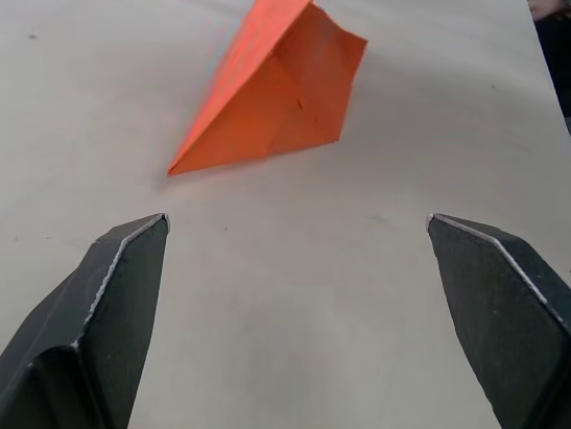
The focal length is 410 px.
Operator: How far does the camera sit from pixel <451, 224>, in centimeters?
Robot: approximately 9.4 centimeters
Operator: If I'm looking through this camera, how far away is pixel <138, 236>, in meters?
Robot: approximately 0.079 meters
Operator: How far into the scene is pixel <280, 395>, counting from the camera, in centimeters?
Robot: approximately 13.3 centimeters
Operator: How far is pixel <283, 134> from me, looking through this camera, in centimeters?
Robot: approximately 19.7 centimeters
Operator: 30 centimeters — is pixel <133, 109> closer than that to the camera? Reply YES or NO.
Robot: YES
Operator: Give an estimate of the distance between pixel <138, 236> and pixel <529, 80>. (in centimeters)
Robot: approximately 32.2 centimeters
